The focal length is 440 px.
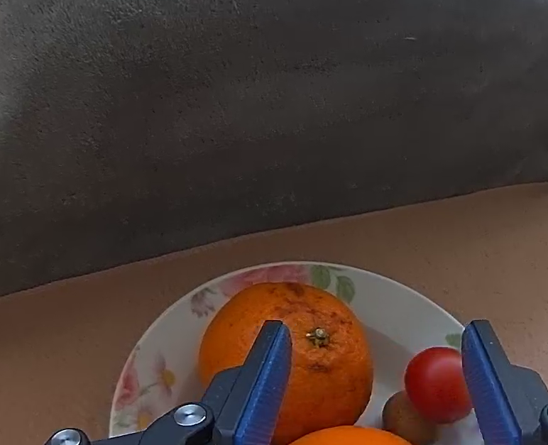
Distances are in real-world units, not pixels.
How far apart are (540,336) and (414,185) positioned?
133mm

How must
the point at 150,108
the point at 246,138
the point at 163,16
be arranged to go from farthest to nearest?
the point at 246,138, the point at 150,108, the point at 163,16

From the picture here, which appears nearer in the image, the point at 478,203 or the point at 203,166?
the point at 203,166

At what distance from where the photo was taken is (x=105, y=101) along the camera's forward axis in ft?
0.53

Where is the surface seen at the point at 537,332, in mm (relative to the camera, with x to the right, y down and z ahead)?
(164, 72, 234)

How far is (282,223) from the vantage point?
26.9cm

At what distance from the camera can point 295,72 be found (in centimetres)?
19.2

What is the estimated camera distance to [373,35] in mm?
190

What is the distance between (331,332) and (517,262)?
18.3cm

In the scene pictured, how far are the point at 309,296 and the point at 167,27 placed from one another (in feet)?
0.40

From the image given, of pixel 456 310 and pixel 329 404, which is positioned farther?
pixel 456 310

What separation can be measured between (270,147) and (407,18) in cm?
9.4

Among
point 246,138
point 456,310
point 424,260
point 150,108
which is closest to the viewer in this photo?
point 150,108

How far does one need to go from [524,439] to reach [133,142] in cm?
17.6

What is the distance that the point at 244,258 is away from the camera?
25.5 cm

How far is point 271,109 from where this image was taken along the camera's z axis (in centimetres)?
20.1

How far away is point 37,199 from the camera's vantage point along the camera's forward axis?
0.578 feet

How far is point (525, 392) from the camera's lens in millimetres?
76

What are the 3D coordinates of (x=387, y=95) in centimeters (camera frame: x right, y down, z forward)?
(5.9, -6.8, 22.0)

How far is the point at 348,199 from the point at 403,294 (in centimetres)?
7.8

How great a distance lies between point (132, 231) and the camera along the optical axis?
222 mm

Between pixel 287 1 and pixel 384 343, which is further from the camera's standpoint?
pixel 384 343

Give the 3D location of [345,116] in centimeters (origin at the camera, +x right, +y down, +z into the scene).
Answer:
(3.6, -5.5, 22.0)
